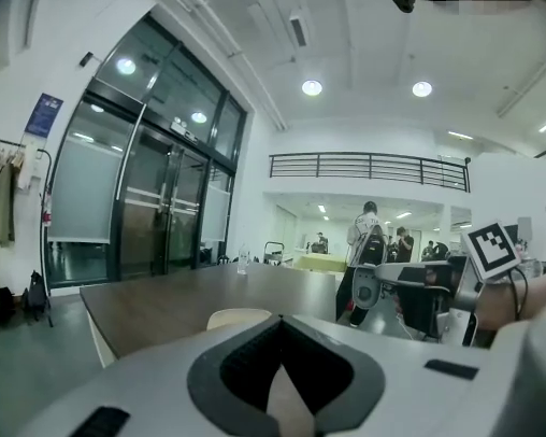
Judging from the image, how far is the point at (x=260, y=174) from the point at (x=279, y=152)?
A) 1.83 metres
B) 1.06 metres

B) 1.06 metres

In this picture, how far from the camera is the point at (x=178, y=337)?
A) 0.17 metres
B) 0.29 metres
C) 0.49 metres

B) 0.29 metres

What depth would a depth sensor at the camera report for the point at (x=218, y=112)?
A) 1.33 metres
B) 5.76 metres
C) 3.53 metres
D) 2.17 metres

C) 3.53 metres

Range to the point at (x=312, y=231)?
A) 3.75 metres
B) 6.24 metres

B) 6.24 metres

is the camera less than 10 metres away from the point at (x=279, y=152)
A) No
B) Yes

B) Yes

